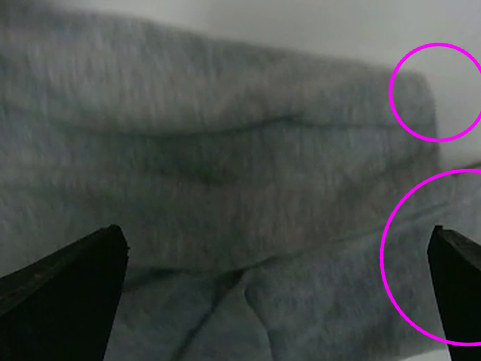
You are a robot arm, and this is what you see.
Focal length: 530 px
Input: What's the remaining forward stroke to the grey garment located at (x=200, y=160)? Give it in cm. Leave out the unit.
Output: 3.9
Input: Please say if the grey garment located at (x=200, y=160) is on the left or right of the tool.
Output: left
